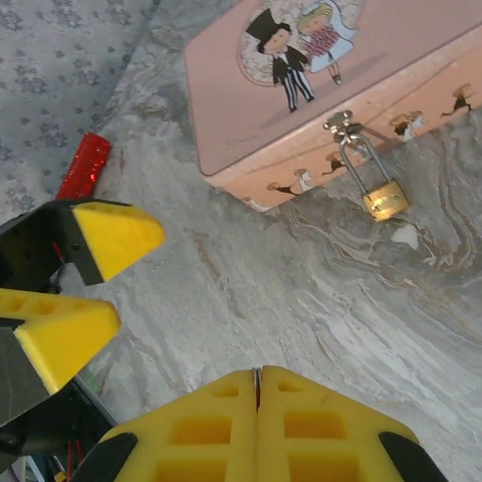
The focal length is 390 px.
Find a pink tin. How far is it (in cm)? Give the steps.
Pixel: (279, 65)
Opposite edges: (191, 105), (479, 105)
Span in pixels = 479 - 191 = 288 px
Physical span ~ 24.5 cm
Distance from the camera = focal length * physical span / span in pixels = 390 * 24.5 / 288 = 33.2 cm
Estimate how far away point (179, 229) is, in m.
0.45
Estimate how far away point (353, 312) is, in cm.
31.5
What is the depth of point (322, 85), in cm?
29.1
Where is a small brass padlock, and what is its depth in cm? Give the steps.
Pixel: (385, 201)
Opposite edges: (338, 112), (393, 215)
Span in pixels = sqrt((393 - 338)**2 + (215 - 112)**2) = 117 px
Physical span ~ 9.2 cm
Distance from the camera = focal length * physical span / span in pixels = 390 * 9.2 / 117 = 30.7 cm
